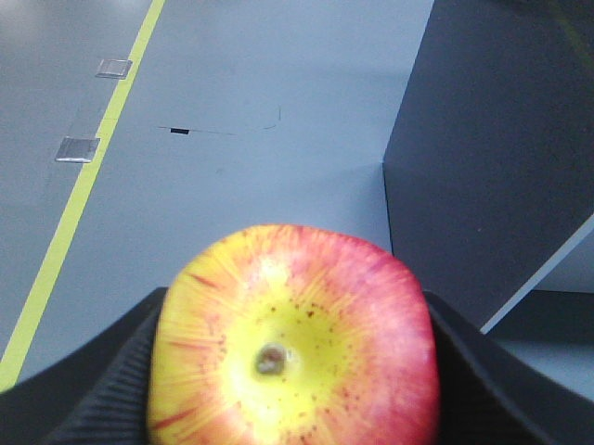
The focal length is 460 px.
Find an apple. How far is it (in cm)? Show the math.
Location: (293, 338)
Endpoints: (156, 334), (432, 334)
Apparent size = 432 - 156 = 276 px
True size ≈ 6.3 cm
Distance from the camera = focal length · true size / apparent size = 460 · 6.3 / 276 = 10.5 cm
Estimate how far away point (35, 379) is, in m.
0.09
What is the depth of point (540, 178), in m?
0.63
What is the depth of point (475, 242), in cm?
81.7
